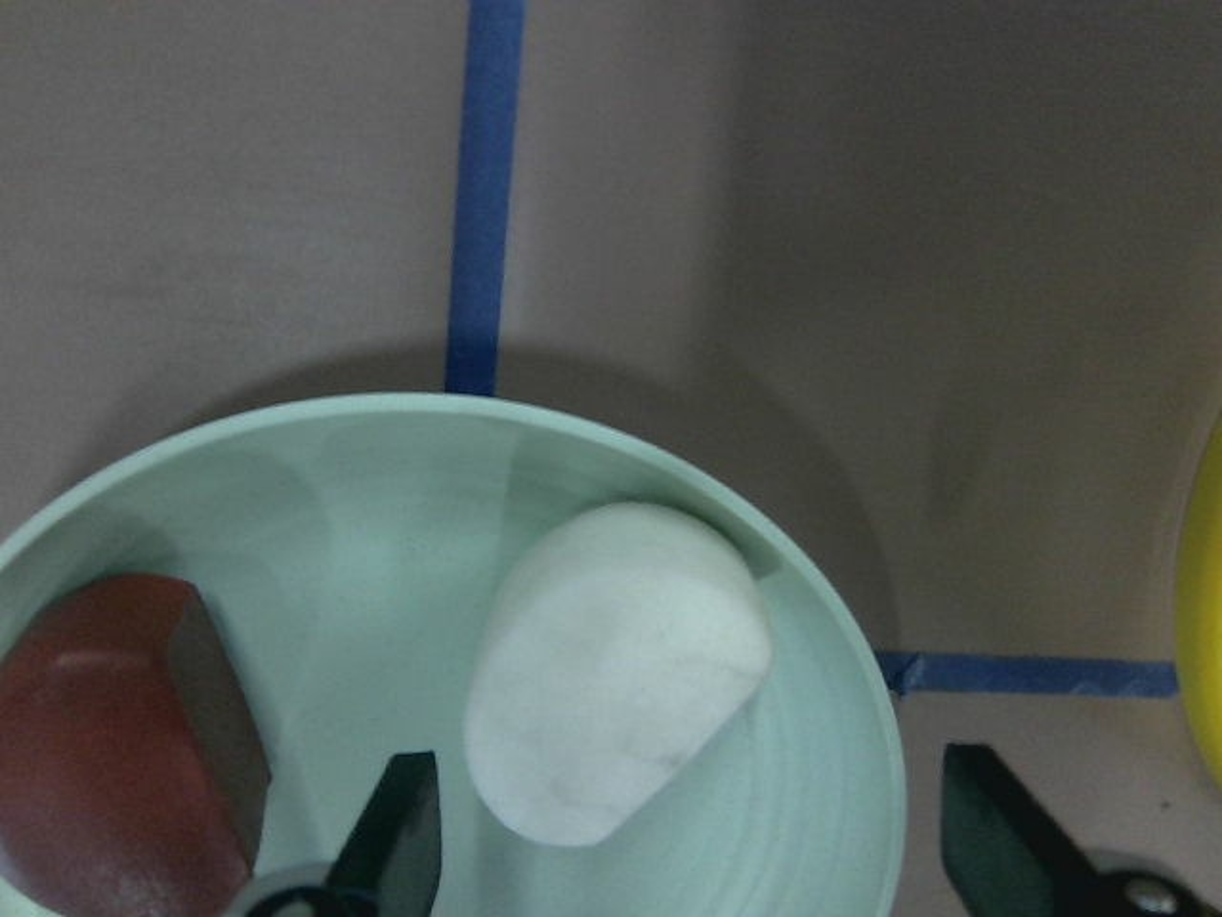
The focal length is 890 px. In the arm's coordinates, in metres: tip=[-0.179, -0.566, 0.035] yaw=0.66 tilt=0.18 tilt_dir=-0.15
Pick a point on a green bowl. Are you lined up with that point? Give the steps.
Green bowl: at (346, 533)
Spot straight below the gripper: (684, 779)
Gap right in the picture ≈ -0.061 m
Gap up in the picture ≈ 0.040 m
Picture right, in the arm's axes = (cos(yaw), sin(yaw)) = (cos(0.66), sin(0.66)) = (0.790, 0.613)
Picture up, in the arm's axes = (-sin(yaw), cos(yaw)) = (-0.613, 0.790)
Move = gap right × picture right + gap up × picture up = -0.061 × (0.790, 0.613) + 0.040 × (-0.613, 0.790) = (-0.073, -0.006) m
Target = tip + move = (-0.179, -0.566) + (-0.073, -0.006) = (-0.252, -0.572) m
Length of the move = √((-0.073)² + (-0.006)²) = 0.073 m
Lined up (within 0.02 m)? 0.073 ≥ 0.02, so no
